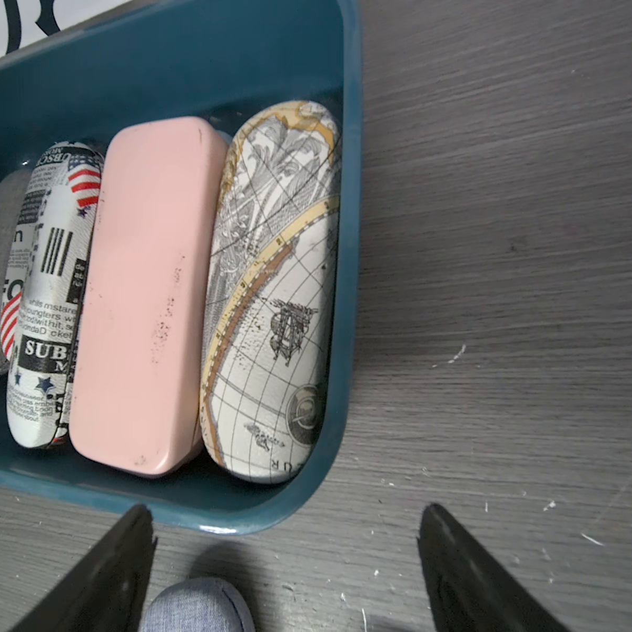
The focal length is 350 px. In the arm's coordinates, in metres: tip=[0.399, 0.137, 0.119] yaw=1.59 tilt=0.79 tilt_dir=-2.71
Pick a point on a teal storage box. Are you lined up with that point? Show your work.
Teal storage box: at (298, 493)
Going straight down, the gripper lands at: (367, 467)
Error right in the image: about -0.012 m
Error up in the image: about -0.001 m
Image right, in the arm's axes = (cos(yaw), sin(yaw)) = (cos(1.59), sin(1.59)) = (-0.019, 1.000)
Image up, in the arm's axes = (-sin(yaw), cos(yaw)) = (-1.000, -0.019)
Move = error right * image right + error up * image up = -0.012 * (-0.019, 1.000) + (-0.001) * (-1.000, -0.019) = (0.001, -0.012) m
Goal = tip + move = (0.399, 0.137) + (0.001, -0.012) = (0.400, 0.125) m
Length of the move = sqrt(0.001^2 + (-0.012)^2) = 0.012 m
Lined up (within 0.02 m)? 0.012 < 0.02, so yes
